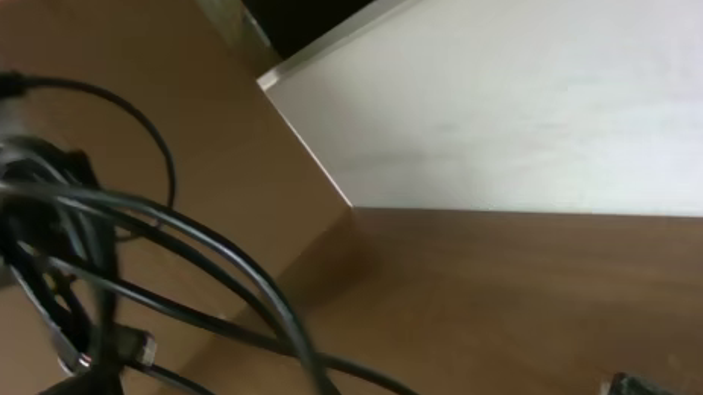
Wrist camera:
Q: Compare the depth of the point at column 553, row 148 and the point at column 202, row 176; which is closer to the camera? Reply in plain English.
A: Looking at the point at column 553, row 148 and the point at column 202, row 176, the camera sits closer to the point at column 553, row 148.
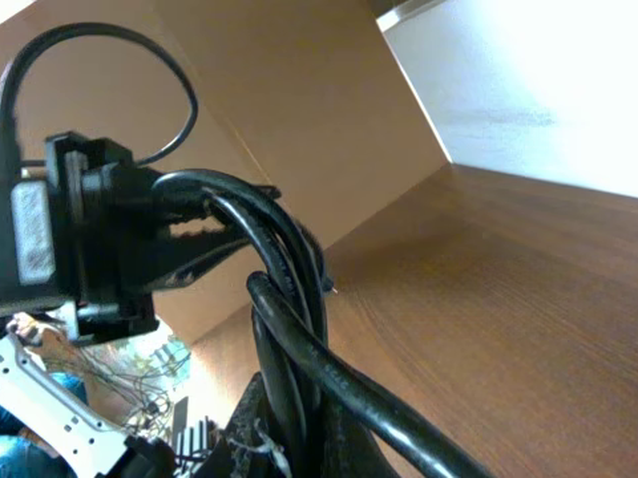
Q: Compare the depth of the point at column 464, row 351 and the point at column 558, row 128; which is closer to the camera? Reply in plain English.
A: Looking at the point at column 464, row 351 and the point at column 558, row 128, the camera sits closer to the point at column 464, row 351.
